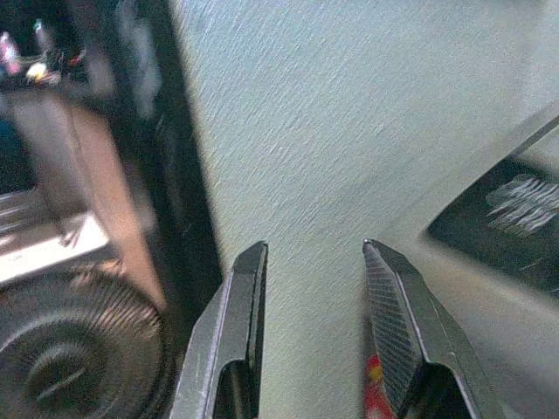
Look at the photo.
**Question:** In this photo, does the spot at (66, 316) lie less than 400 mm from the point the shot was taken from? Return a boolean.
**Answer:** false

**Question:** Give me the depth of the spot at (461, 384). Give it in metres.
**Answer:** roughly 0.062 m

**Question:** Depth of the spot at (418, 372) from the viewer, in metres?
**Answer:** roughly 0.068 m

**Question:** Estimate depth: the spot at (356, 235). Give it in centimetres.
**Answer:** roughly 37.7 cm

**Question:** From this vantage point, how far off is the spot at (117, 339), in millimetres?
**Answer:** roughly 595 mm

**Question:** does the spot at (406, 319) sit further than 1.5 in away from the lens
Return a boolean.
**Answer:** true

